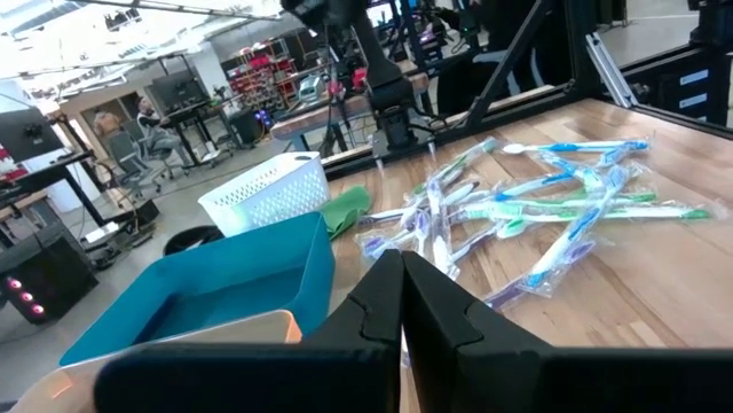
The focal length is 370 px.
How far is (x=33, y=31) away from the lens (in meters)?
4.169

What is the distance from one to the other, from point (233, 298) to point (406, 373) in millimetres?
282

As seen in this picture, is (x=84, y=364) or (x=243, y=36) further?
(x=243, y=36)

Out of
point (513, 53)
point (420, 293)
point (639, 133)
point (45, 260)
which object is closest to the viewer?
point (420, 293)

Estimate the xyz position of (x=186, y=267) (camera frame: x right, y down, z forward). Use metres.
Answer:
(-0.254, 0.080, 0.511)

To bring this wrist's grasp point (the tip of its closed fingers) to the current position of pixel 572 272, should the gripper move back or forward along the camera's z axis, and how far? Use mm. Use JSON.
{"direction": "forward", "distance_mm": 218}

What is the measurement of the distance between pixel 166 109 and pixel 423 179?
5.018m

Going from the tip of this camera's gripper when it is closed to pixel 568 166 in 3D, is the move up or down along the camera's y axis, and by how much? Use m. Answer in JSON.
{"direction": "up", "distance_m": 0.072}

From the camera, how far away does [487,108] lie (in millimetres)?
737

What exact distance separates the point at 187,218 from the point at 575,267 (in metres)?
4.436

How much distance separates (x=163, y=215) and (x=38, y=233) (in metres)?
1.283

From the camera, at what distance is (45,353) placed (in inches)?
99.95

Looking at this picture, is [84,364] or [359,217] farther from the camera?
[359,217]

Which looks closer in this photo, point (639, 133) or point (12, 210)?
point (639, 133)

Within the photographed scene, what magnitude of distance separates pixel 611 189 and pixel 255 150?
4.997 metres

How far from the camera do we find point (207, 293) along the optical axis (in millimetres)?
520

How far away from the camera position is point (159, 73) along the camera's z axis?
4666 mm

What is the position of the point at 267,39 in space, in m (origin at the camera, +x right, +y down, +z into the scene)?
(-1.312, -2.199, 4.758)

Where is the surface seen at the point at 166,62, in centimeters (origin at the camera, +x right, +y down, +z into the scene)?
(-256.4, -186.8, 465.2)

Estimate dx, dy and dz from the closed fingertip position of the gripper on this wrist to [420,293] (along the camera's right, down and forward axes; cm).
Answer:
(0.1, -0.1, -3.0)

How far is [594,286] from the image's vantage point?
305mm

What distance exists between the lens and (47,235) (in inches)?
128.16

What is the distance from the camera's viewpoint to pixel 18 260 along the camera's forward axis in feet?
9.586

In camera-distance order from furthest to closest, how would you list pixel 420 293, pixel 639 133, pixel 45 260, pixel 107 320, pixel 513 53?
1. pixel 45 260
2. pixel 513 53
3. pixel 639 133
4. pixel 107 320
5. pixel 420 293

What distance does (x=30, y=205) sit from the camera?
10.679 ft

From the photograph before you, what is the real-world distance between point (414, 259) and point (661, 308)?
27.0 centimetres

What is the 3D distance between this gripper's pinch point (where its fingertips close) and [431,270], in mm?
20
